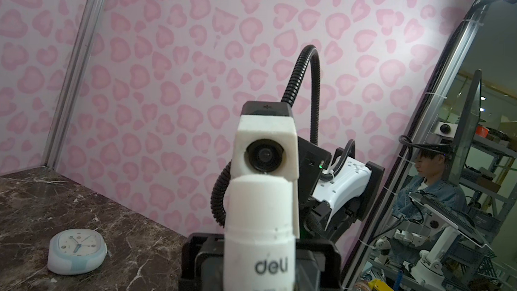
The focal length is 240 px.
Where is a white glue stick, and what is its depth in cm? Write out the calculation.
Location: (259, 250)
Edges: (223, 264), (295, 265)
Apparent size = √((295 - 223)² + (265 - 264)²) = 72 px
Actual size ≈ 2.4 cm
Depth = focal length · actual size / apparent size = 240 · 2.4 / 72 = 8.0 cm
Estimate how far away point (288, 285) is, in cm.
7.7
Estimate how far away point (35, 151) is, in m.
0.74
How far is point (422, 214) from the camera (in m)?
0.77
